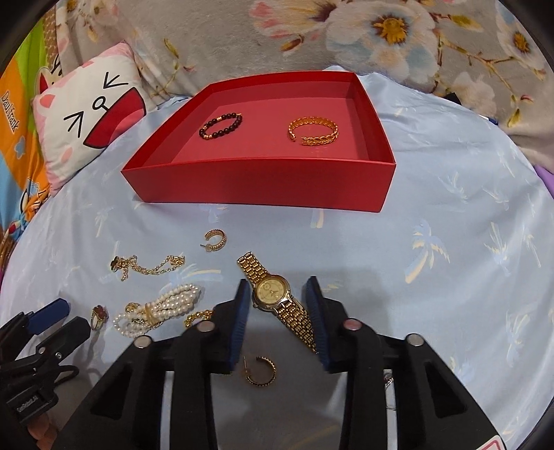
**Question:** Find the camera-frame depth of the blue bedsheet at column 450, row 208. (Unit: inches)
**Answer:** 5.9 inches

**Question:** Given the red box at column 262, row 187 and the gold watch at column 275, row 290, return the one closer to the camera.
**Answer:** the gold watch

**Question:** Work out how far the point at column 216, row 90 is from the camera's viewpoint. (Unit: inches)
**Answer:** 11.9 inches

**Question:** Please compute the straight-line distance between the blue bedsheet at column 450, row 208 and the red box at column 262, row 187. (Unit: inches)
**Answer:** 6.8 inches

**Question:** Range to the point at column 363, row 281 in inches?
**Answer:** 4.9 inches

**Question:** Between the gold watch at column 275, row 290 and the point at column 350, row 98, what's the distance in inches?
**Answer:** 12.4 inches

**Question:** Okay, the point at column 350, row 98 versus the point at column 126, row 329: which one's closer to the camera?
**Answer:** the point at column 126, row 329

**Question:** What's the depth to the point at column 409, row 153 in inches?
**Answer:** 7.8 inches

